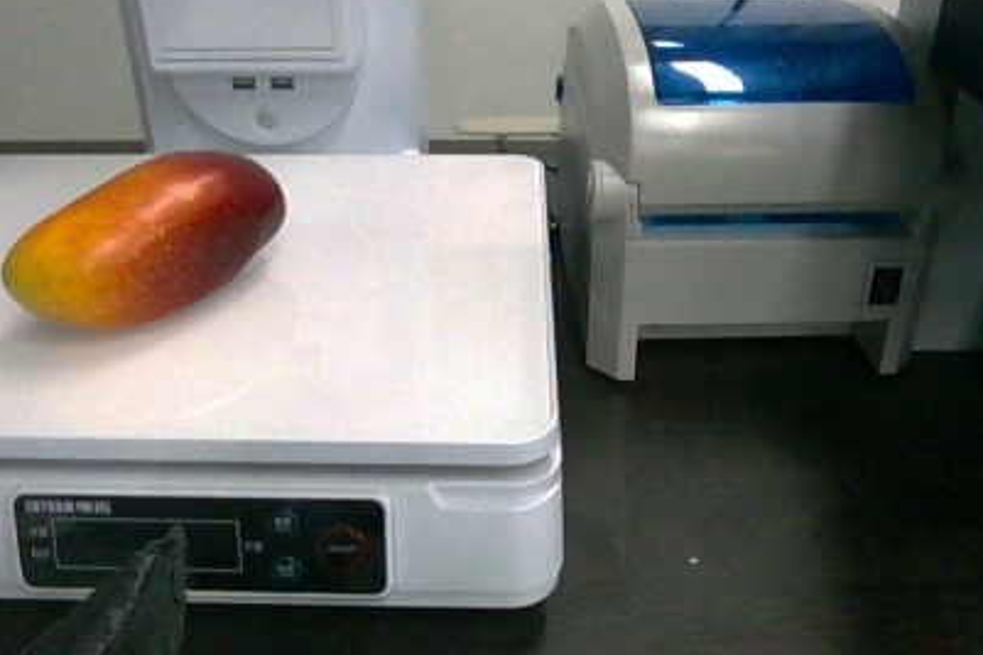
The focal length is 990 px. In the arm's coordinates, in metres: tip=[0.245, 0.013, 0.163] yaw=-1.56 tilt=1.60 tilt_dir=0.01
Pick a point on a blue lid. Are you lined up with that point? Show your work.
Blue lid: pixel (780, 62)
Where the gripper would land if lowered vertically: below the image
Offset right in the image ~ 0.126 m
Offset up in the image ~ 0.408 m
Image right, in the arm's axes = (cos(yaw), sin(yaw)) = (cos(-1.56), sin(-1.56)) = (0.011, -1.000)
Image up, in the arm's axes = (-sin(yaw), cos(yaw)) = (1.000, 0.011)
Move = offset right * image right + offset up * image up = 0.126 * (0.011, -1.000) + 0.408 * (1.000, 0.011) = (0.409, -0.122) m
Target = tip + move = (0.245, 0.013) + (0.409, -0.122) = (0.654, -0.109) m
Length of the move = sqrt(0.409**2 + (-0.122)**2) = 0.427 m
Lined up (within 0.02 m)? 0.427 >= 0.02, so no
